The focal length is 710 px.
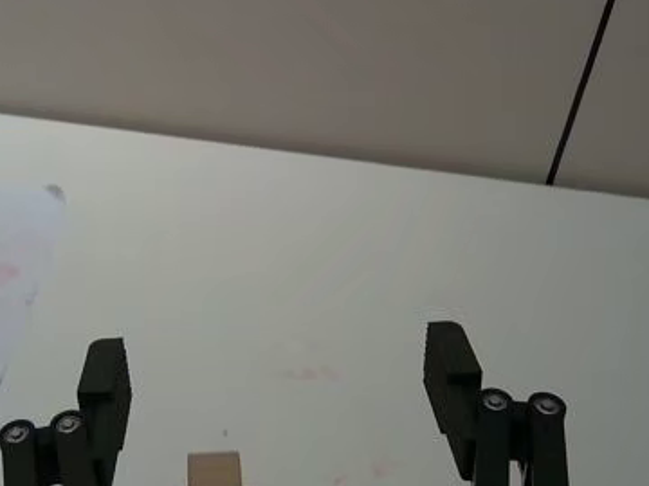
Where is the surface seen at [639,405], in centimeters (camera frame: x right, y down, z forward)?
(14.5, 7.4, 35.1)

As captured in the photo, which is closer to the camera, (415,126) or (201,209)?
(201,209)

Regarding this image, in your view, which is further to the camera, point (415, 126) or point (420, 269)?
point (415, 126)

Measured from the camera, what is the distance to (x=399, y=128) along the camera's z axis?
46.6 centimetres

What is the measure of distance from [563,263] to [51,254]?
0.29 meters

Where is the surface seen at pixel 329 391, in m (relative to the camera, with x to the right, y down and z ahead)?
(0.001, 0.067, 0.334)

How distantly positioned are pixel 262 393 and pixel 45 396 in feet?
0.31

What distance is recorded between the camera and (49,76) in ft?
1.50

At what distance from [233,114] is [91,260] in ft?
0.48

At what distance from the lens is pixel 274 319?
1.199ft

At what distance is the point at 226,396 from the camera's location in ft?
1.06

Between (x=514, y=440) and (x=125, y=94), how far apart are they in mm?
377

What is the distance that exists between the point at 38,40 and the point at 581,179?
1.209 ft

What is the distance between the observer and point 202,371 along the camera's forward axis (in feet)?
1.09

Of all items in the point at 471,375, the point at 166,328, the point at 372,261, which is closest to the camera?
the point at 471,375

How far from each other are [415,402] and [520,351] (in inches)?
2.63

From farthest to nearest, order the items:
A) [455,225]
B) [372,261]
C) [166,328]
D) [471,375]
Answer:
1. [455,225]
2. [372,261]
3. [166,328]
4. [471,375]

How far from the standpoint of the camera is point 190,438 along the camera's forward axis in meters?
0.30

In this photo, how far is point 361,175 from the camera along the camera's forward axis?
1.527 feet

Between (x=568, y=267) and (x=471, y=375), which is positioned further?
(x=568, y=267)

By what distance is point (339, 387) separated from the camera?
0.34 metres

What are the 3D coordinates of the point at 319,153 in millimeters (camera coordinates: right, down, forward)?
(-3, -61, 484)

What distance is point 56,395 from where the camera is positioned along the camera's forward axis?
0.31 m
